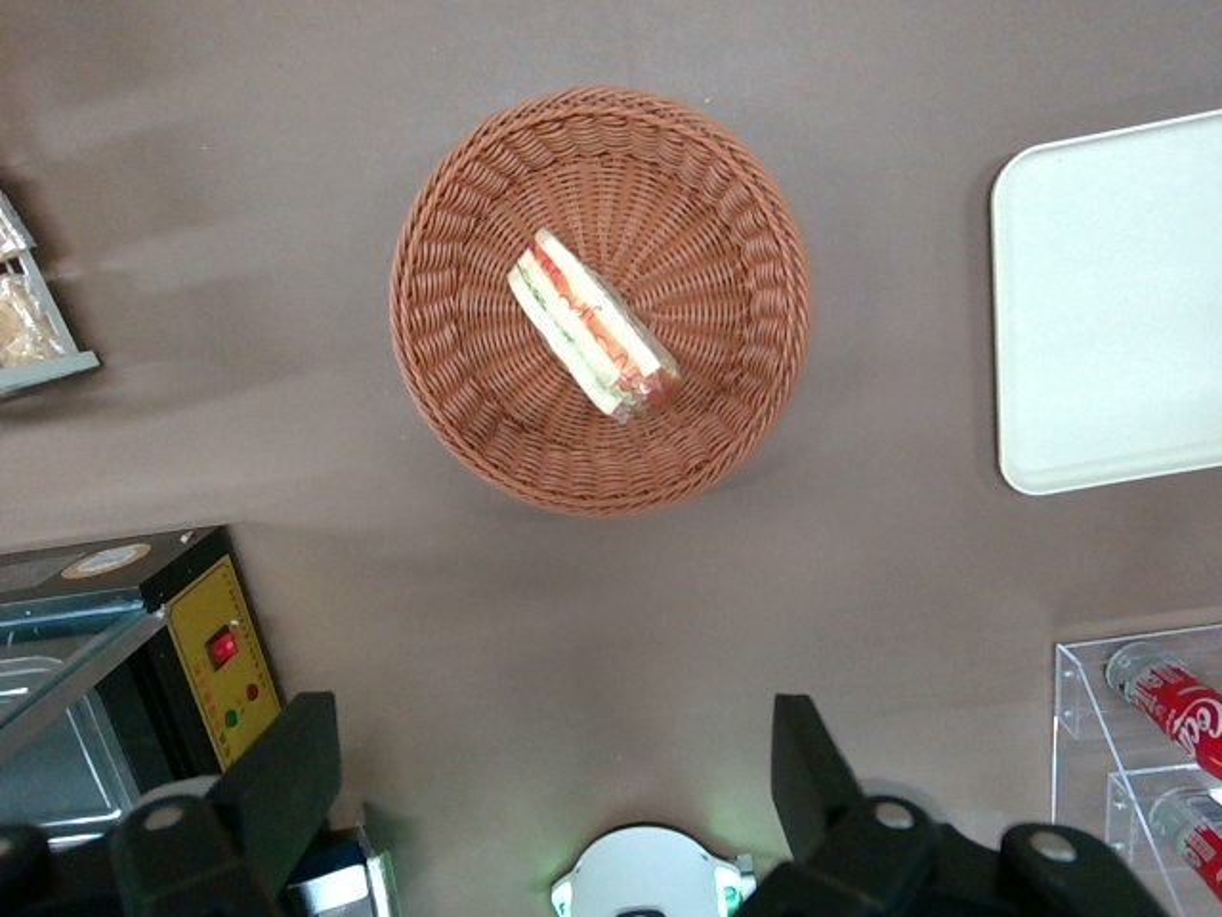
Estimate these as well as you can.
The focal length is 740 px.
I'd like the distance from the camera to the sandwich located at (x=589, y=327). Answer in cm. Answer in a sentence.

The z-distance from the camera to the sandwich located at (x=589, y=327) is 47.4 cm.

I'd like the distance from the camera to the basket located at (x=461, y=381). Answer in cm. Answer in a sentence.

The z-distance from the camera to the basket located at (x=461, y=381) is 56.2 cm.

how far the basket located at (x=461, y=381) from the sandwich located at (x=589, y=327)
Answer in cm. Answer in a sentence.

The Euclidean distance from the basket located at (x=461, y=381) to the sandwich located at (x=589, y=327) measures 13.6 cm.

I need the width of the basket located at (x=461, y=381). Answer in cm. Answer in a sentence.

In reality, the basket located at (x=461, y=381) is 29.0 cm wide.

